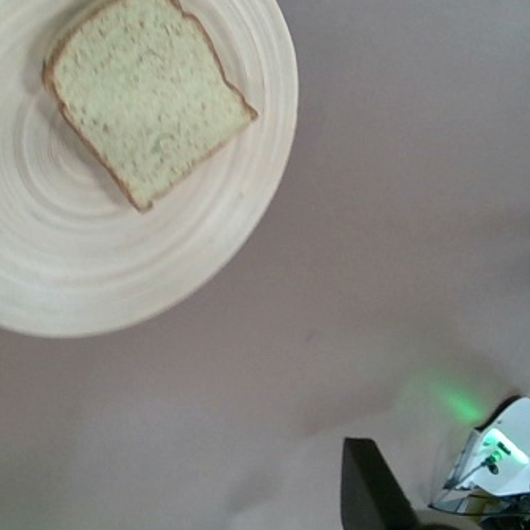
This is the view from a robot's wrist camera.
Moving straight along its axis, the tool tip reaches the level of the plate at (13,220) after 26.9 cm.
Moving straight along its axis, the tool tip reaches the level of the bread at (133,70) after 25.4 cm.
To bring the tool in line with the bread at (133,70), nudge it left.
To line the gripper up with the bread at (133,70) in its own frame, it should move 3.4 cm left and 15.4 cm up.
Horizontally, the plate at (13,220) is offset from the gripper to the left.
